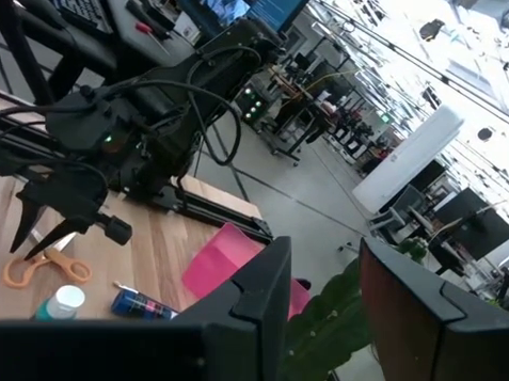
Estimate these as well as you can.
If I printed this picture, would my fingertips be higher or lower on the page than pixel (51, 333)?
higher
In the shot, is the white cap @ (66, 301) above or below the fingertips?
below
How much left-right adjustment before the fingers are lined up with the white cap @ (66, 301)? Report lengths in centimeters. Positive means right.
-23.6
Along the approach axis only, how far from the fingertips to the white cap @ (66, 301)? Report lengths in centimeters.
18.5
